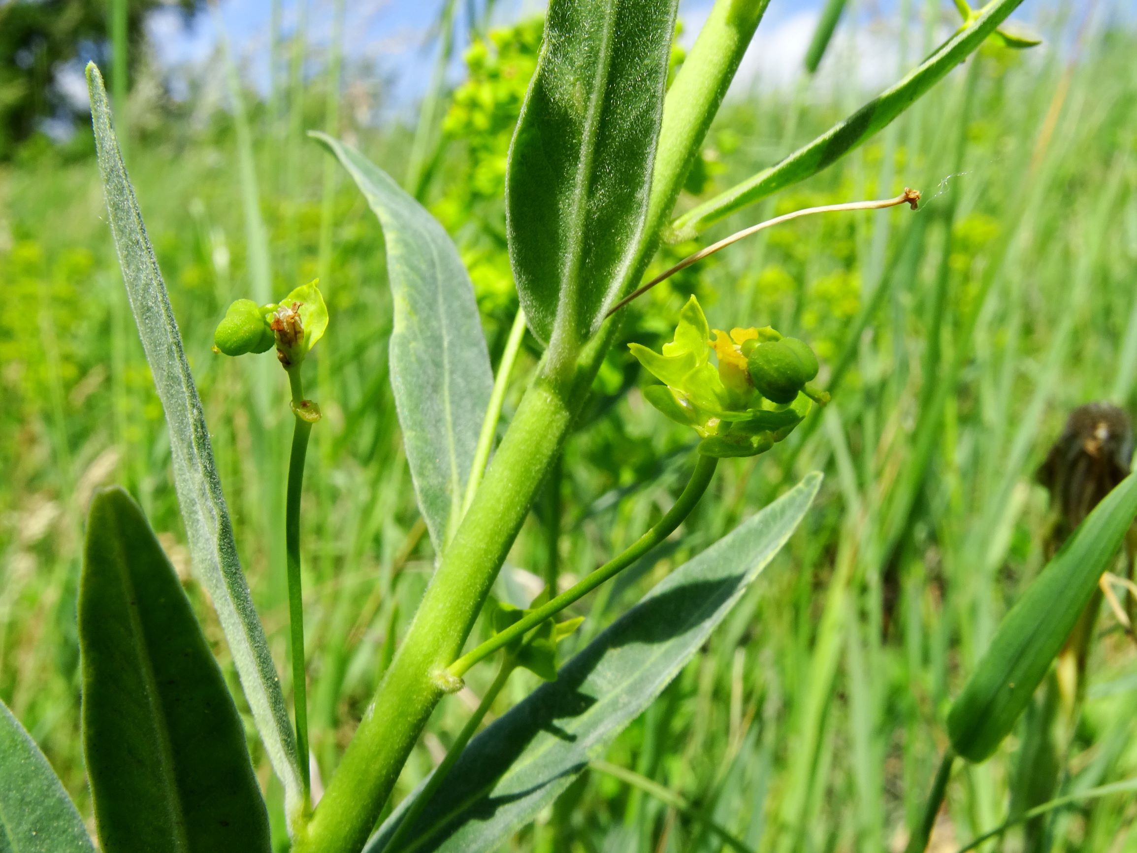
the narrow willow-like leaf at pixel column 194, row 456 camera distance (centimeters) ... 9
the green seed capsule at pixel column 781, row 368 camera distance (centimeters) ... 8
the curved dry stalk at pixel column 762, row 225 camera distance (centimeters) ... 9
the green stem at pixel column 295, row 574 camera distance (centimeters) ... 9
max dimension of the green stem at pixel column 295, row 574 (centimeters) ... 3
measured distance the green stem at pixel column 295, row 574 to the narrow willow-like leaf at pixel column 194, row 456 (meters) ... 0.01
